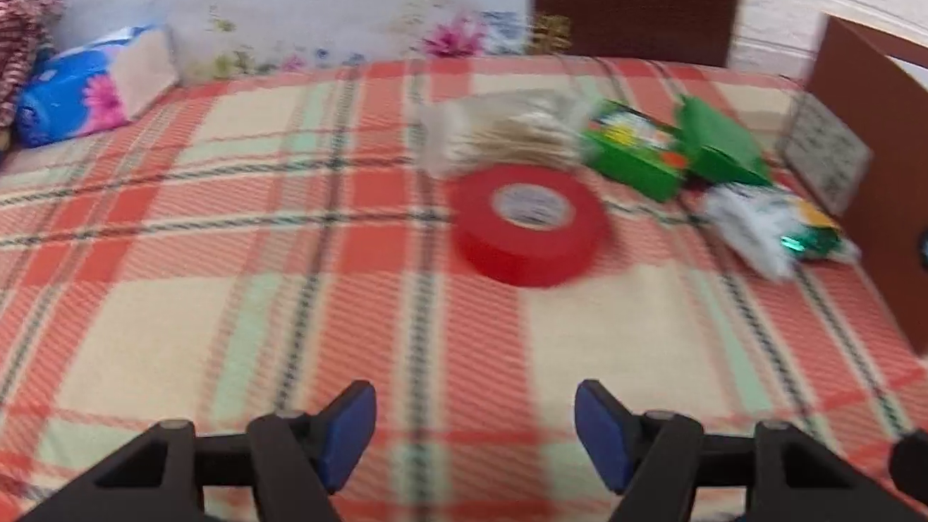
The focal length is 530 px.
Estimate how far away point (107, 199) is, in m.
0.270
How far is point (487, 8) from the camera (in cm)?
40.5
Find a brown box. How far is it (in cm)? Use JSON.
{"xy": [911, 144], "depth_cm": 19.1}
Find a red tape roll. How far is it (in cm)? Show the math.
Pixel: (527, 223)
Endpoints: (453, 222), (608, 230)
Apparent span = sqrt((608 - 453)^2 + (230 - 222)^2) = 155 px
Physical span ≈ 7.0 cm
Depth = focal length * physical span / apparent span = 530 * 7.0 / 155 = 23.9 cm
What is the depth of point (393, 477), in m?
0.160
